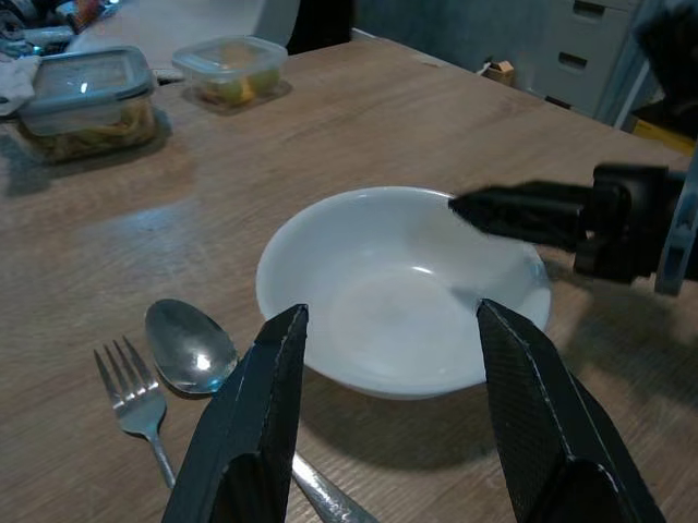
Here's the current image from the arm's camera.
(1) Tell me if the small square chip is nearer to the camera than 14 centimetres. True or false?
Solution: not in frame
(2) Of the point at 408,362 and the point at 570,201, which one is farther from the camera?
Solution: point at 408,362
(3) Locate a fork with one point.
Solution: 132,399
(4) Say the depth of the point at 414,503. Give it in cm. Number only.
Solution: 18.7
